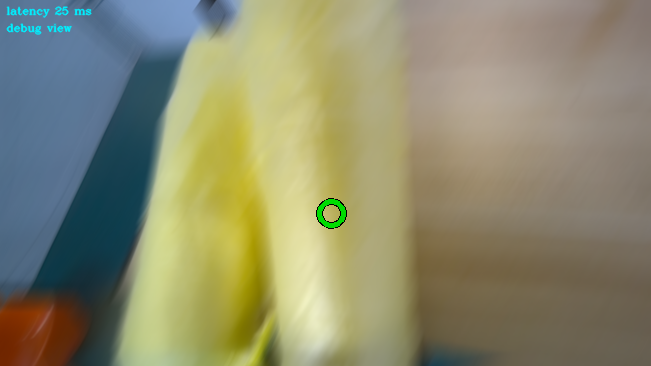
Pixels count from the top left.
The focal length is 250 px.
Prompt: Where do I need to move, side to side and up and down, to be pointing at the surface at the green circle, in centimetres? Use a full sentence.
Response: For the TCP to aim directly at the surface at the green circle, the required in-plane correction is 1 centimetre left and 6 centimetres up.

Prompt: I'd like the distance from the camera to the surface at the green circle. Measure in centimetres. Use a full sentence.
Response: The scene depth at the surface at the green circle is 6 centimetres.

